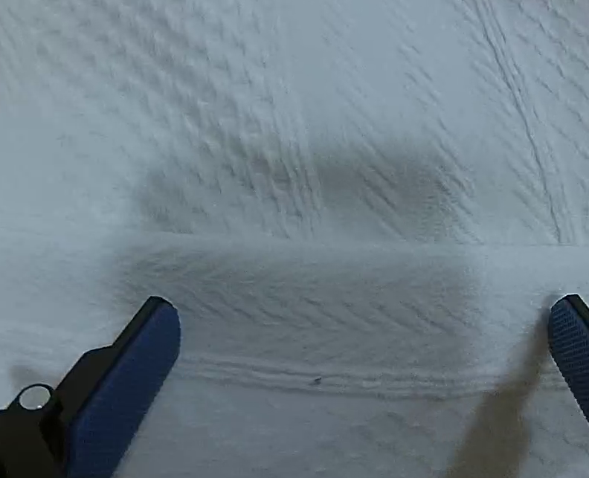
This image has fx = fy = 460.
From the viewpoint of this photo, the point at (35, 336) is 12 centimetres away.
The range from the camera to the point at (144, 317) is 10 centimetres.
From where the picture was taken, the point at (305, 150) is about 13 centimetres away.
The point at (40, 341) has a depth from the camera of 12 centimetres.
